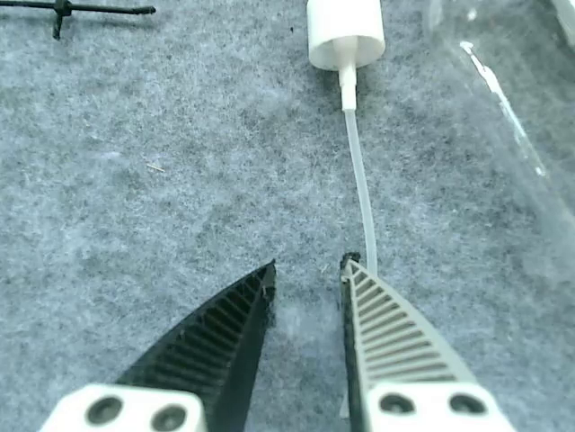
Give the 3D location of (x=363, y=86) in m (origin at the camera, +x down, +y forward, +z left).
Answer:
(-0.041, 0.132, -0.025)

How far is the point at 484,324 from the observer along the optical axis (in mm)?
124

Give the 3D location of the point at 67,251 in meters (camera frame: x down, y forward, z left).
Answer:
(0.013, 0.142, 0.076)

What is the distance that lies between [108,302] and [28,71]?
0.089 metres

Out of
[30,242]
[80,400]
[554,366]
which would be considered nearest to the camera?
[80,400]

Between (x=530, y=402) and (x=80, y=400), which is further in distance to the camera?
(x=530, y=402)

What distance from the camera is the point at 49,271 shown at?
0.469 feet

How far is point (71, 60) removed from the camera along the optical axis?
0.146 metres

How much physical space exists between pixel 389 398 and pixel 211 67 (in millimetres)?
114

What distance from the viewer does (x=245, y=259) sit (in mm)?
133

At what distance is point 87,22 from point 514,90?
0.147 m

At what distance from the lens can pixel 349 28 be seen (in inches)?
4.48

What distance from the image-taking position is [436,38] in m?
0.129

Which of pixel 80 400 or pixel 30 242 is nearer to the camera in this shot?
pixel 80 400

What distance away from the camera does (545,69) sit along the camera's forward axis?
0.125m

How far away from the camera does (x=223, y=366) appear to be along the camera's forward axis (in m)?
0.089

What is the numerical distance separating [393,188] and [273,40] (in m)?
0.063

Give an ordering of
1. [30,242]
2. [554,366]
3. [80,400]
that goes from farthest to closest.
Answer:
1. [30,242]
2. [554,366]
3. [80,400]

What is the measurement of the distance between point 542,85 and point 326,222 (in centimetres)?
7.8

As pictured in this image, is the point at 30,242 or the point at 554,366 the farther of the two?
the point at 30,242

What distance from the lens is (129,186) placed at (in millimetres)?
140

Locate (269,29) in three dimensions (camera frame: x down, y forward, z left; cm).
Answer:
(-6.2, 13.7, 0.6)

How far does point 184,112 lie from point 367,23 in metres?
0.065
